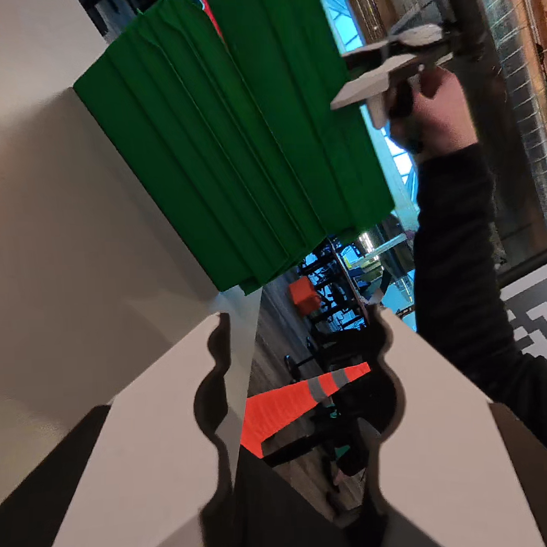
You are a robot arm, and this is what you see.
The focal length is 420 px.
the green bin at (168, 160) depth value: 0.512 m.
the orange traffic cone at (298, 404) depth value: 1.849 m.
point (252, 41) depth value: 0.473 m.
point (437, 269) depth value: 0.553 m.
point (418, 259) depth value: 0.571 m.
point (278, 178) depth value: 0.508 m.
